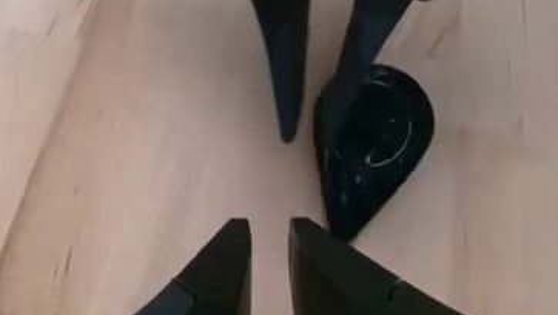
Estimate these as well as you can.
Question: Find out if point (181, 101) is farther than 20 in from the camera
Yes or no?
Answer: No

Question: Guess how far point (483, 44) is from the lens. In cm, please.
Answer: Looks like 25.2 cm.

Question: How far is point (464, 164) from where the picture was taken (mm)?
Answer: The depth is 227 mm.

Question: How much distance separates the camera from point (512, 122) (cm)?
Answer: Estimated at 23.5 cm.

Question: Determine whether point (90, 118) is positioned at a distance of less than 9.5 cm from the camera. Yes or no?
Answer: No

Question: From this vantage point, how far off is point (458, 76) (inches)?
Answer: Its depth is about 9.6 in.

